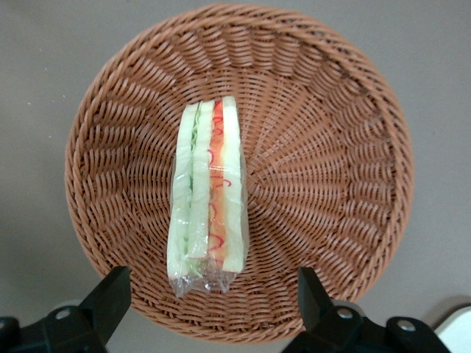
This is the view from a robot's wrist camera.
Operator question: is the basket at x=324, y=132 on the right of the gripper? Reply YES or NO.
YES

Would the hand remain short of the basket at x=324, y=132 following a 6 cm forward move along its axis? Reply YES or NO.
YES

